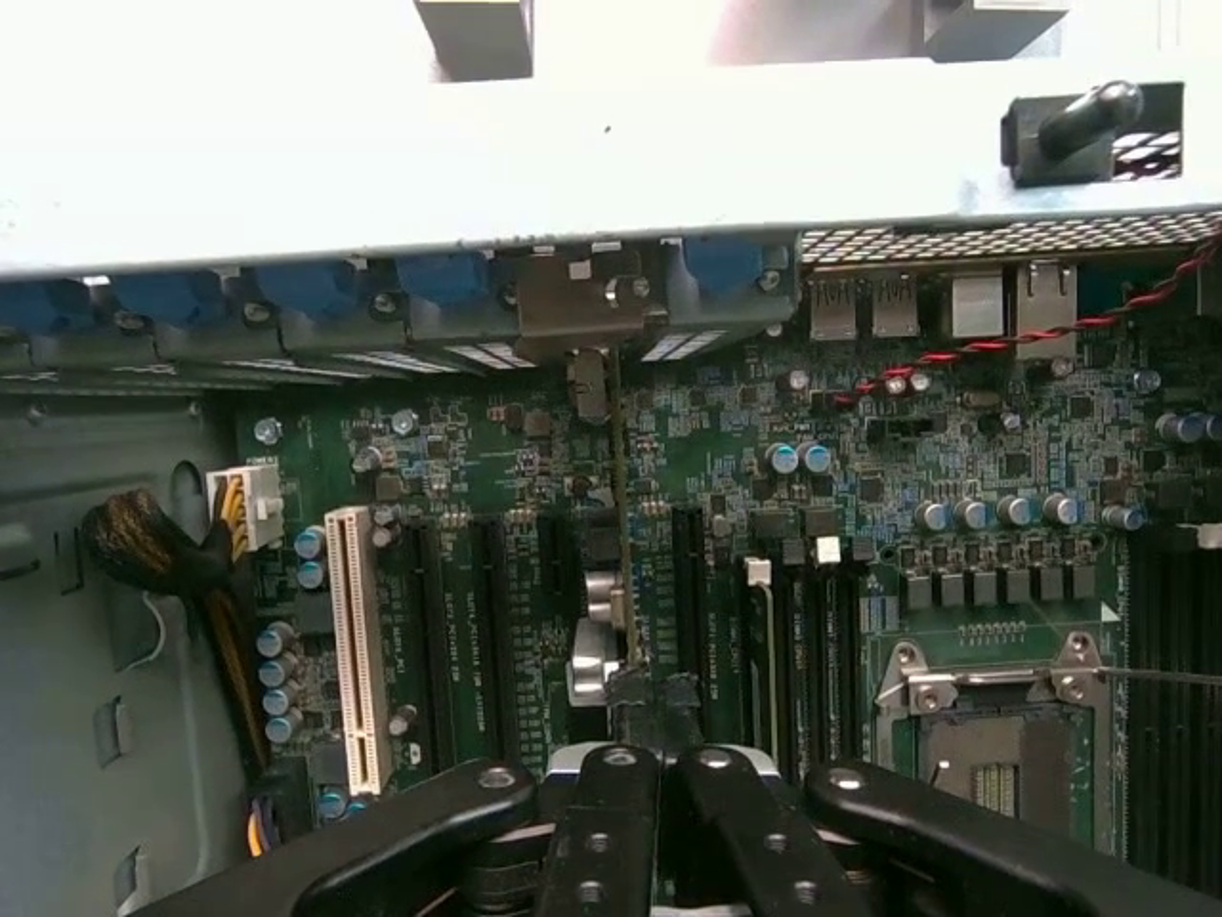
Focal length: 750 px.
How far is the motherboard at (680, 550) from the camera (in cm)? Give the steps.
Actual span ≈ 26.4 cm
Edge pixels: (288, 535), (1127, 569)
Apparent span = √((1127 − 288)² + (569 − 535)²) = 840 px
Distance from the camera = focal length × actual span ÷ apparent span = 750 × 26.4 ÷ 840 = 23.6 cm
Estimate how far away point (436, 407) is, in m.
0.229
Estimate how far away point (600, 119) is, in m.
0.077
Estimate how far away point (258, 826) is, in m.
0.210
